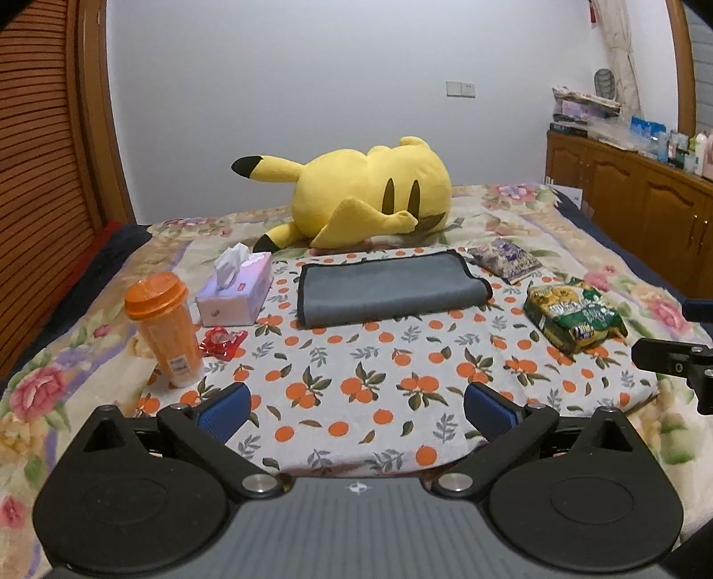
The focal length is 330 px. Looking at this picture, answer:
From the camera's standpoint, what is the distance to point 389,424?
1.093ft

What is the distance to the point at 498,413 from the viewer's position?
0.348 feet

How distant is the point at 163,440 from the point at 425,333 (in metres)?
0.407

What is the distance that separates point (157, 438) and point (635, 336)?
0.621 meters

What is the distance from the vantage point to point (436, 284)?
0.545m

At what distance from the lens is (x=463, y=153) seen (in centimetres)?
170.7

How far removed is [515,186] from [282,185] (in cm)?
121.7

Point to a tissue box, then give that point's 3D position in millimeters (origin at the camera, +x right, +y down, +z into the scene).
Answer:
(236,290), at (-186, -28, 477)

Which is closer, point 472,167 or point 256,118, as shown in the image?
point 256,118

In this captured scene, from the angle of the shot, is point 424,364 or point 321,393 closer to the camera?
point 321,393

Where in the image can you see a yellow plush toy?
(365, 195)

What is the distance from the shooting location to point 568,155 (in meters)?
1.490

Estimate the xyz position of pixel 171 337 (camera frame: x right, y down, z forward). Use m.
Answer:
(-0.222, 0.034, 0.346)

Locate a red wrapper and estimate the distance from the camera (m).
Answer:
(222, 341), 0.444 m

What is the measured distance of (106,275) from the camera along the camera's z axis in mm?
640

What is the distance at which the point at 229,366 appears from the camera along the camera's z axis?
1.383 feet

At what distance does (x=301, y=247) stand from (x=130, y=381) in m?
0.496

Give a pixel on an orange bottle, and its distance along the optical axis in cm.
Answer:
[162,328], 33.2 cm

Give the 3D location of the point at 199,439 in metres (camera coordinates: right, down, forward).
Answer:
(-0.042, 0.034, 0.075)

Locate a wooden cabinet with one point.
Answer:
(637, 201)

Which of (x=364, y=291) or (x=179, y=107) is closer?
(x=364, y=291)

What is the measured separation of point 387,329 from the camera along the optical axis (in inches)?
18.66

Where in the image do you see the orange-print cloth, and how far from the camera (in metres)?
[356, 379], 0.394 metres
